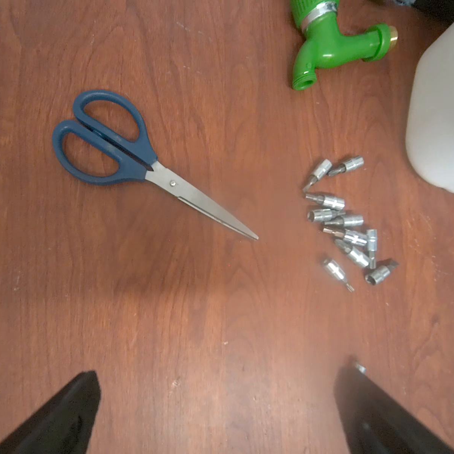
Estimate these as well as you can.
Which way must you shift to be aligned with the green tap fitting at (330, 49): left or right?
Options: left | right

right

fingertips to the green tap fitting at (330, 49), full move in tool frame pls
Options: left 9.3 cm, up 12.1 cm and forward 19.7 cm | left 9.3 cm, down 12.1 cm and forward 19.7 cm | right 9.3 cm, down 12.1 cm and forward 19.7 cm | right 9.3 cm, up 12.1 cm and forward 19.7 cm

right 9.3 cm, up 12.1 cm and forward 19.7 cm

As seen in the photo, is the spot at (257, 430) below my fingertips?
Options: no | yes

yes

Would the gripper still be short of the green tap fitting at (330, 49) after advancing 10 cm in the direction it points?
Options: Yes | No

Yes

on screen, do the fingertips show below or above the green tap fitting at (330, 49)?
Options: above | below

below

